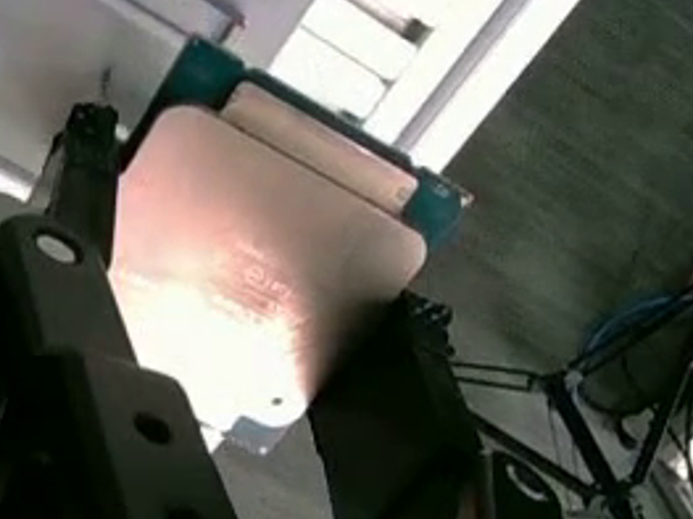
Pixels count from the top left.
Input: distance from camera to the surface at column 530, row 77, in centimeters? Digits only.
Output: 131.0
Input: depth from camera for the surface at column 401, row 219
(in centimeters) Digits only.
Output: 14.5
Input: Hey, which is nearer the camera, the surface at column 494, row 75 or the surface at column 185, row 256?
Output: surface at column 185, row 256
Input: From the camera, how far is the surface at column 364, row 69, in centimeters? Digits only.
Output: 38.7
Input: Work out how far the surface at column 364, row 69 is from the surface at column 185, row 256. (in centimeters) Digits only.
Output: 25.7
